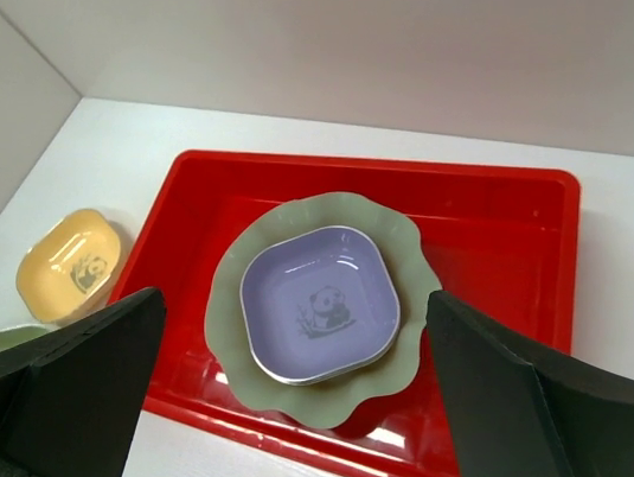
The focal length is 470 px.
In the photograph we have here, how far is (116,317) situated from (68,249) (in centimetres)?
58.8

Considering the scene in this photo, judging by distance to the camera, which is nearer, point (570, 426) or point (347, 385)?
point (570, 426)

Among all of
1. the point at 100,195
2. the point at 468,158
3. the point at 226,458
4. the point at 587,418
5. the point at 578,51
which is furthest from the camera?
the point at 100,195

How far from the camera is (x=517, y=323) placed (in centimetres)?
43.2

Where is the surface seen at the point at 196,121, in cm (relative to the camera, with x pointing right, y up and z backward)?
(-18.3, 17.6, -70.1)

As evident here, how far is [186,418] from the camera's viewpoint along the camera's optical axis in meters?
0.405

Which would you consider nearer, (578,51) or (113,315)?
(113,315)

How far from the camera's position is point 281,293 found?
476 millimetres

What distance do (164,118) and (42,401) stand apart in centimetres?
70.6

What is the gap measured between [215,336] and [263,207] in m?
0.192

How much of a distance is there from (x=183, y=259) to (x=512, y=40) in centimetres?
42.0

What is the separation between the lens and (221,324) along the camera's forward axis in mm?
451

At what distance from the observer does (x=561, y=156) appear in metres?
0.503

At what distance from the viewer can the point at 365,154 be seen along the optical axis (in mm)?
578

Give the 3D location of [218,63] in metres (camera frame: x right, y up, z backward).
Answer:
(-0.127, 0.224, -0.594)

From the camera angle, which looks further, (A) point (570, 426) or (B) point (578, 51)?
(B) point (578, 51)

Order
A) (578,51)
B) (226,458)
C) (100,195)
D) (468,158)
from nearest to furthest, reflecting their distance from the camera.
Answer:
(578,51), (226,458), (468,158), (100,195)

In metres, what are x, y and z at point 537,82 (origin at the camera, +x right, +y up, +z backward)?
(0.209, 0.148, -0.441)

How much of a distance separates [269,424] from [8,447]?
0.381 m

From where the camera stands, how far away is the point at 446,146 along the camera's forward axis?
55.0 cm

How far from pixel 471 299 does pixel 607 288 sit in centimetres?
12.1

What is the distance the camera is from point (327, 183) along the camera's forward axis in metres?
0.510

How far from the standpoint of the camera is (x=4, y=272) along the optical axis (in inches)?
26.16
